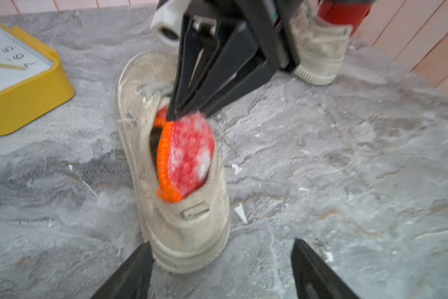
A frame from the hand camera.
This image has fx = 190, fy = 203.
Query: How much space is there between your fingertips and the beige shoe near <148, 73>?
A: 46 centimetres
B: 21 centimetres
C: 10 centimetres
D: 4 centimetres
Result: B
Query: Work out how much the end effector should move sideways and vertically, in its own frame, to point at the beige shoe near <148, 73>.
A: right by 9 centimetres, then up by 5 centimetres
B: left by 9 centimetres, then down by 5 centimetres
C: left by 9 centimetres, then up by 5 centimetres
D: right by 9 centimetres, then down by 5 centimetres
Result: C
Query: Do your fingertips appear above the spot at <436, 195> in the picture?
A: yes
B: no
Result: B
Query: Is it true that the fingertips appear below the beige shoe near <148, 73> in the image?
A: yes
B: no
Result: A
